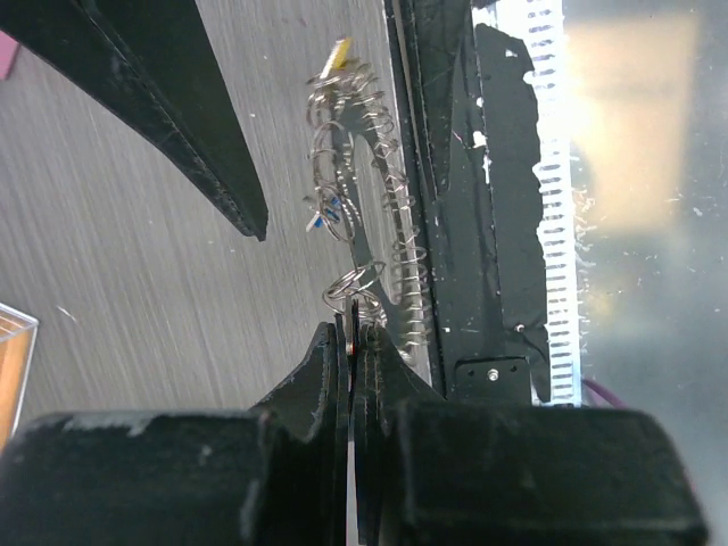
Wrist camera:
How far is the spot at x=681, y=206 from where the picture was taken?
Maybe 376 mm.
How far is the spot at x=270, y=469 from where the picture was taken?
Maybe 36 mm.
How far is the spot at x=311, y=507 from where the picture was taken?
Maybe 59 mm.
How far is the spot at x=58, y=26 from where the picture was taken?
Maybe 80 mm.
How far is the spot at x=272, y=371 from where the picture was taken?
Maybe 461 mm.
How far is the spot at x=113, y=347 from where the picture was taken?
Maybe 474 mm.
